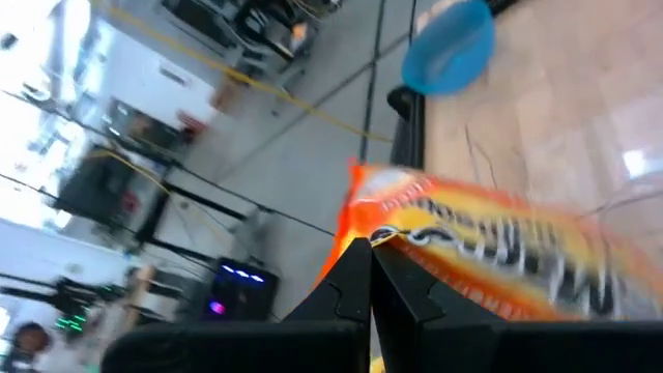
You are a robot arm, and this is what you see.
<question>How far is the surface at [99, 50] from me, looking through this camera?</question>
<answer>437 cm</answer>
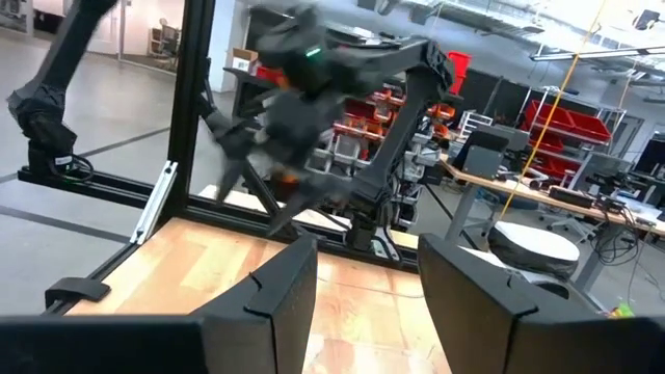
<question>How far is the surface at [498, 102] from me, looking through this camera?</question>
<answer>420 cm</answer>
